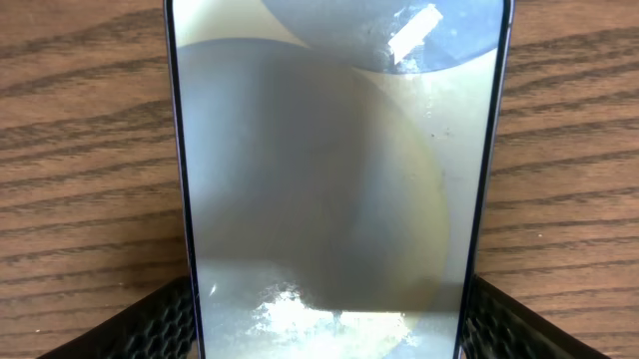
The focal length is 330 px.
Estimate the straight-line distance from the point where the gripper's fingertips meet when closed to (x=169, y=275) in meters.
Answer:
0.044

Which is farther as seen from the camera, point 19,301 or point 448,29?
point 19,301

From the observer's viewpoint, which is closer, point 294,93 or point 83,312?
point 294,93

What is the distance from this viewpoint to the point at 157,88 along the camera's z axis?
8.2cm

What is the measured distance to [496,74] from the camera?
0.260ft

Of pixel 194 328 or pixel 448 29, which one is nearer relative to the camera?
pixel 448 29

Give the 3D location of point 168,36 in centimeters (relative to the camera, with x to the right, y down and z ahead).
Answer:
(-3.7, -3.5, 7.9)

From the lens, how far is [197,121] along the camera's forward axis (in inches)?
3.19

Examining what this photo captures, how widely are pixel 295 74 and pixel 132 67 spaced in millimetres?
41

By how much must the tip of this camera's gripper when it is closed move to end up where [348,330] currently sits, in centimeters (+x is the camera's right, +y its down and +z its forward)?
(0.9, 1.1, 0.0)

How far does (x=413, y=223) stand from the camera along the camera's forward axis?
0.088m

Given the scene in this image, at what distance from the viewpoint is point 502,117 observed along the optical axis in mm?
84

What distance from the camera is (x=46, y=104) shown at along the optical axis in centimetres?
8.3

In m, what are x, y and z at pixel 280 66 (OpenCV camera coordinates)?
(-0.010, -0.027, 0.078)

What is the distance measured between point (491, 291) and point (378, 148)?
0.153 feet

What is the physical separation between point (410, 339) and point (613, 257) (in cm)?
6.4

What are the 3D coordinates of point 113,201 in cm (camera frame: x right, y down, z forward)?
(-5.8, 0.6, 9.0)

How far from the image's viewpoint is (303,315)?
0.308ft

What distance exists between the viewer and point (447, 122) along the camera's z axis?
0.267 feet

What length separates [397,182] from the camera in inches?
3.34

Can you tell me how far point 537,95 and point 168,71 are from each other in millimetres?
94

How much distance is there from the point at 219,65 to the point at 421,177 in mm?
58

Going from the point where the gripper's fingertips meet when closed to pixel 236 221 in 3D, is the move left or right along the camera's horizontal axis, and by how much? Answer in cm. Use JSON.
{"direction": "left", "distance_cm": 2.2}

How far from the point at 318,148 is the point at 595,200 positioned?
0.079 meters
